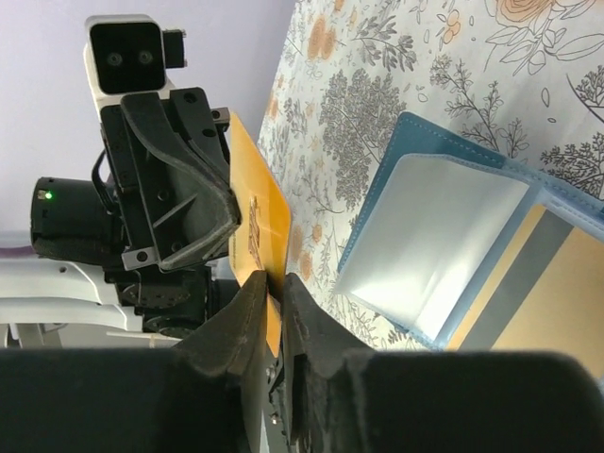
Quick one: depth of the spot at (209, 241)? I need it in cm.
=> 18.1 centimetres.
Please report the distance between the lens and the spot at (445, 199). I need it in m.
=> 0.180 metres.
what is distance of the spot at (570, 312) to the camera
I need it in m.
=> 0.145 metres.
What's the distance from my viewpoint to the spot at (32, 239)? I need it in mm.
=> 274 millimetres.
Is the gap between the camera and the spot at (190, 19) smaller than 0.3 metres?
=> No.
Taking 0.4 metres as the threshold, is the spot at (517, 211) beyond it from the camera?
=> No.
